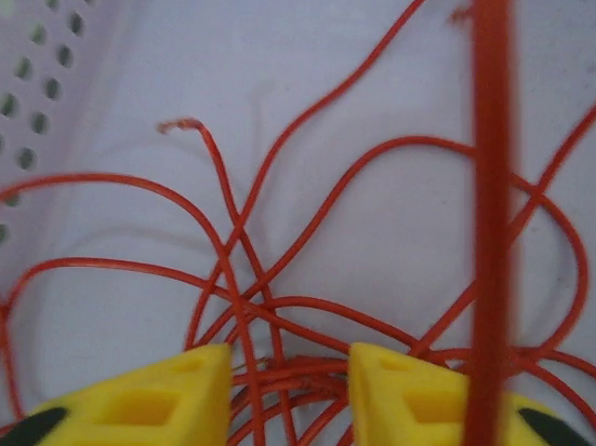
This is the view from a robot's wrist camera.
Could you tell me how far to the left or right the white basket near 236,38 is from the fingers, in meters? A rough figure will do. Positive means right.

-0.02

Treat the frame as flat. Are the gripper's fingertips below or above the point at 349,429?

above

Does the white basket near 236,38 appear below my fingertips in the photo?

no

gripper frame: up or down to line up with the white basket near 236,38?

up

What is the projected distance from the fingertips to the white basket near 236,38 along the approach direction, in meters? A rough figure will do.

0.12

